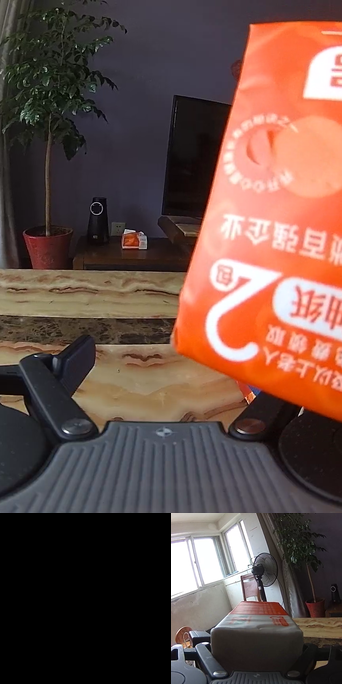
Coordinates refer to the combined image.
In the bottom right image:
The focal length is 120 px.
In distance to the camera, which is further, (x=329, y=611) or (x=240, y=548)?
(x=240, y=548)

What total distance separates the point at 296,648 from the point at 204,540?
10.474 feet

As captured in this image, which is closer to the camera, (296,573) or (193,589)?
(296,573)

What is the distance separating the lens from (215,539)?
279.6 cm

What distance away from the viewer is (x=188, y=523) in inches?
83.55

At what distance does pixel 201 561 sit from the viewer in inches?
100.33

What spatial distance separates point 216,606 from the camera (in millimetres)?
2669

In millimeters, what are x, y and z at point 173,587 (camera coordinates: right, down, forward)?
(-1640, -250, 2076)

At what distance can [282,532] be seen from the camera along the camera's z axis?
4.258 feet

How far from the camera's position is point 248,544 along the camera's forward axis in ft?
7.900

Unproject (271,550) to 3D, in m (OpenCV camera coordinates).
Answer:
(0.191, -0.629, 1.566)

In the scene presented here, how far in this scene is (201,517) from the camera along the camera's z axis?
7.139 ft

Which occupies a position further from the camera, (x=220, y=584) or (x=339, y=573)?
(x=220, y=584)

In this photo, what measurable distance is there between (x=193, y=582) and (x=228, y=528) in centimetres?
150.8

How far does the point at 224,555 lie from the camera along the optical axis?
2954 millimetres

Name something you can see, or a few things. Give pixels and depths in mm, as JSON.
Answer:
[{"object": "table", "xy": [324, 624], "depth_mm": 786}, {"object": "tissue pack", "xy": [257, 632], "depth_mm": 77}]

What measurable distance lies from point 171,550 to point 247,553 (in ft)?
5.449

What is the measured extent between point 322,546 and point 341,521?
0.493 meters
